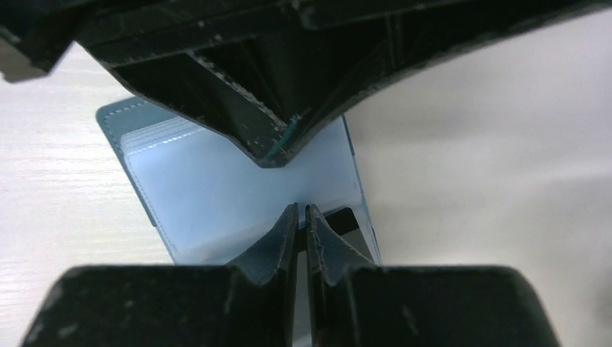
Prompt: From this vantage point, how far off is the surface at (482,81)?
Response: 16.3 centimetres

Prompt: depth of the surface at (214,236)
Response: 14.7 centimetres

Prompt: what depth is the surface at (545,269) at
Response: 20.6 centimetres

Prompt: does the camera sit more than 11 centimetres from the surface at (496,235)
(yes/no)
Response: Yes

